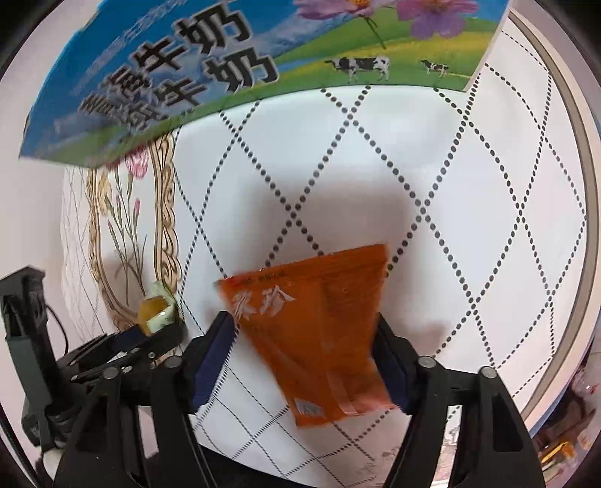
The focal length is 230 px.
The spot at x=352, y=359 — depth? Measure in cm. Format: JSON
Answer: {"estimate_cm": 9.9}
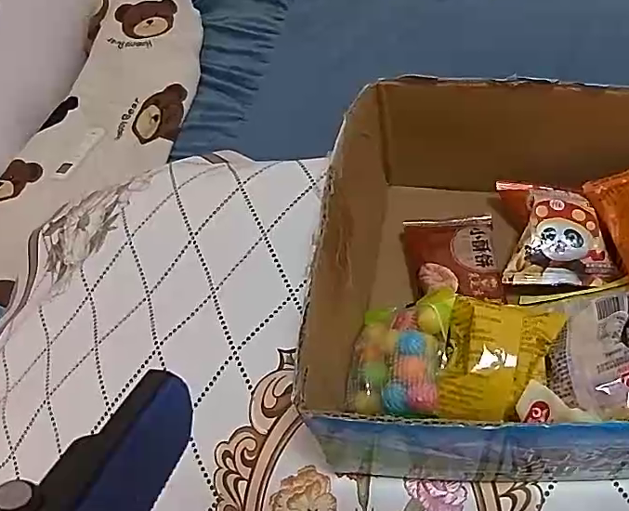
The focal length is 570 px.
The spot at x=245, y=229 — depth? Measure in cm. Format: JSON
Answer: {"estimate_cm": 46.5}
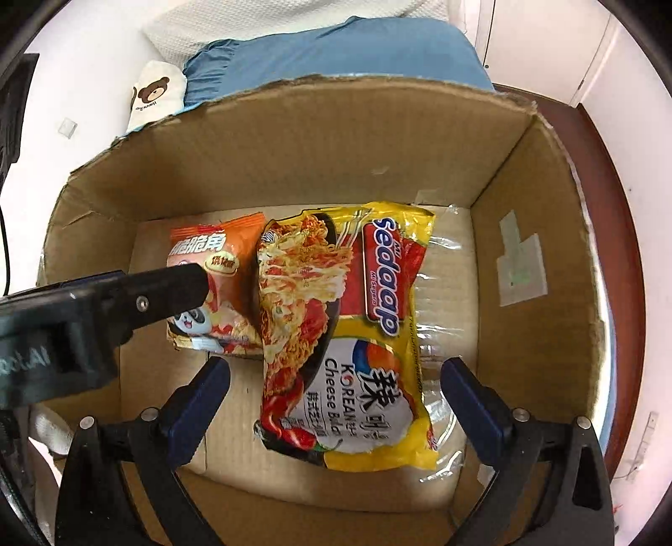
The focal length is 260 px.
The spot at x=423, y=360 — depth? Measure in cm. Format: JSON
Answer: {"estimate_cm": 15.2}
